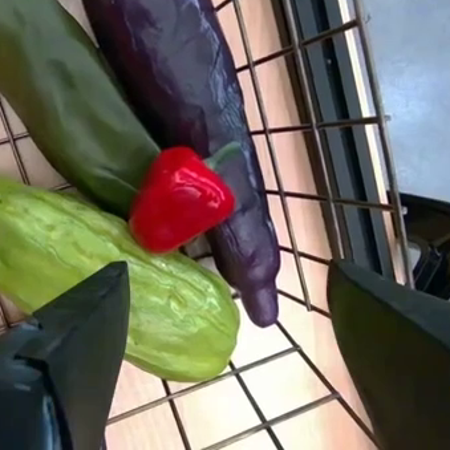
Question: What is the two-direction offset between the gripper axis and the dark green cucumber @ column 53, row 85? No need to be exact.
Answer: left by 5 cm, up by 4 cm

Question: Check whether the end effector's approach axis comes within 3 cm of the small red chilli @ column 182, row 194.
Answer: yes

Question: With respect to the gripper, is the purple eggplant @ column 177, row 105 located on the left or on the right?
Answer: left

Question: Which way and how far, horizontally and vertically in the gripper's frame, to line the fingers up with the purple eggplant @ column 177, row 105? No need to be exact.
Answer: left by 1 cm, up by 4 cm

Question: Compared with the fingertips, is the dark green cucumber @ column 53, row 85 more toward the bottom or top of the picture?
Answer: top

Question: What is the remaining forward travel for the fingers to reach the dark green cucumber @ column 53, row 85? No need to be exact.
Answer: ~6 cm

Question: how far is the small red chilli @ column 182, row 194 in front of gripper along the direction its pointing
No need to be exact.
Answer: ~4 cm

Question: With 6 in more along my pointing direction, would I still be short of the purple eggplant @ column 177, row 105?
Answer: no

